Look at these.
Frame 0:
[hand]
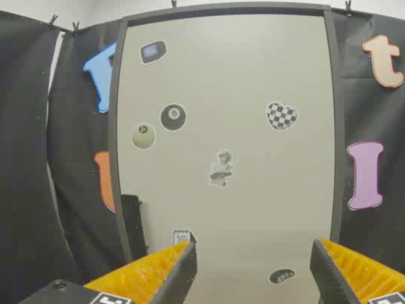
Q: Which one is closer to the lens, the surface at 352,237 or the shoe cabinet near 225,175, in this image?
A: the shoe cabinet near 225,175
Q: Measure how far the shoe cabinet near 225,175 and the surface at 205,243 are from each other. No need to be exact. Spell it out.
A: one hundred forty millimetres
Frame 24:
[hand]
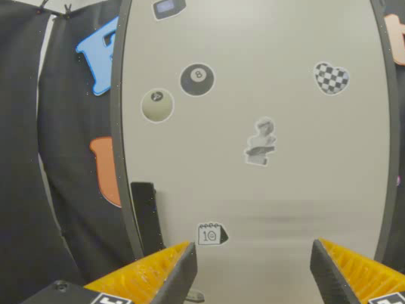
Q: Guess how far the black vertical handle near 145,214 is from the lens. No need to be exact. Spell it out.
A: three hundred twenty-one millimetres
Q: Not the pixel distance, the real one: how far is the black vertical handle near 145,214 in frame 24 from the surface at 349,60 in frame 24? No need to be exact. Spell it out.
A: three hundred sixty-three millimetres
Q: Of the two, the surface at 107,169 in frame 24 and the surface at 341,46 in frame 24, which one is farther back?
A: the surface at 107,169 in frame 24
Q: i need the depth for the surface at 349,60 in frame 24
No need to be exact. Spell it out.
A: two hundred fifty-four millimetres
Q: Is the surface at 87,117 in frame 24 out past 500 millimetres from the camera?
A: yes
